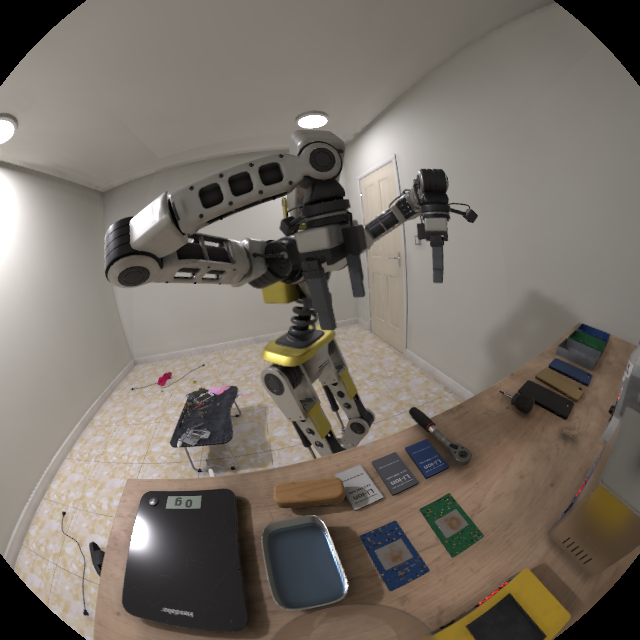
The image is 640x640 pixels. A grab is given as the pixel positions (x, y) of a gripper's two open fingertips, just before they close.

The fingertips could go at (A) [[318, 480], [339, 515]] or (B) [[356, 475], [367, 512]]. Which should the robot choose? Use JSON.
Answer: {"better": "A", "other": "misses"}

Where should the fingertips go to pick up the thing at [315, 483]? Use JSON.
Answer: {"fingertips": [[306, 478], [314, 522]]}

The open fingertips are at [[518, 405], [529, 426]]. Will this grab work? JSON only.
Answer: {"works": false, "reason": "finger_hits_object"}

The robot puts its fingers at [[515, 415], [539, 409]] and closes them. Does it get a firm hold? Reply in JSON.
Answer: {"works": true}

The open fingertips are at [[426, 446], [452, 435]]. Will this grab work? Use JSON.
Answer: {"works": true}

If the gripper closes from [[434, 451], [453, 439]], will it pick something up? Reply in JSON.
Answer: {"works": true}

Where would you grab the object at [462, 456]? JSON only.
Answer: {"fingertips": [[428, 446], [449, 435]]}

